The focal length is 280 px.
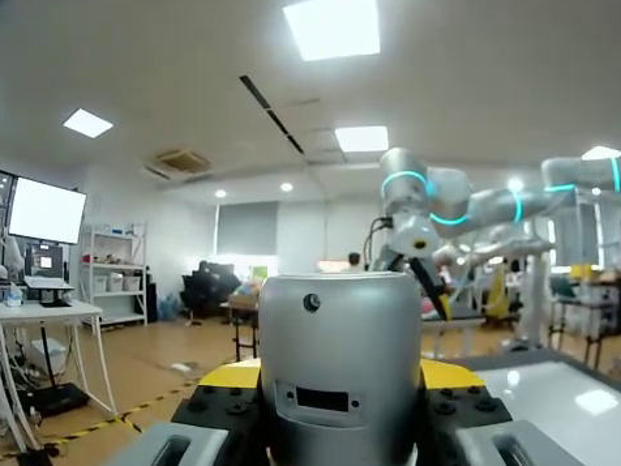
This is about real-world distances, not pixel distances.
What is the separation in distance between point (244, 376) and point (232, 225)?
224.92 inches

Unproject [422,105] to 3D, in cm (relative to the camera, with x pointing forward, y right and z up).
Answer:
(241.3, 108.3, 131.0)

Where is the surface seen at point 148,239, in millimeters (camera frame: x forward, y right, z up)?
(4558, -3068, -93)

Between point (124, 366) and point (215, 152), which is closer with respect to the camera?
point (124, 366)

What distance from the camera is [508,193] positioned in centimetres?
56.0

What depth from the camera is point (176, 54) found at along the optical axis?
5.660 feet

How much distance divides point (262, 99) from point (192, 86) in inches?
28.66

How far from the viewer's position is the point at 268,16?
57.47 inches

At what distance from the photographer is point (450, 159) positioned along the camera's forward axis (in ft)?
11.70

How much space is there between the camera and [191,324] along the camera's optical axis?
443.7cm

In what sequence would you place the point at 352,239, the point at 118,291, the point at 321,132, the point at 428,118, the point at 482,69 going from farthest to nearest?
the point at 352,239 → the point at 118,291 → the point at 321,132 → the point at 428,118 → the point at 482,69

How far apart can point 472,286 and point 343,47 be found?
14.798ft

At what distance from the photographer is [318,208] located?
212.50 inches

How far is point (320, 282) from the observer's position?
0.08 meters

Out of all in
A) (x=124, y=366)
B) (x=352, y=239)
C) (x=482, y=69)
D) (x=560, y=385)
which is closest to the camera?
(x=560, y=385)

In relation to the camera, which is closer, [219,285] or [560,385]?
[560,385]

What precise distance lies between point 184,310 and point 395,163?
220.16 inches

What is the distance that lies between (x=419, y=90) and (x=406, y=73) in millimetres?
282

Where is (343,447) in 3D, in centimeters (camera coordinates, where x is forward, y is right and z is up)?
(6.6, 0.8, -6.6)

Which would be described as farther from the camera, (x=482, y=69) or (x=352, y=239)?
(x=352, y=239)

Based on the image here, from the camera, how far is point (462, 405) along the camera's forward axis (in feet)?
0.19

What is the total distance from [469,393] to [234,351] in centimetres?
354.2

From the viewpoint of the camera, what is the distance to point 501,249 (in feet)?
4.31
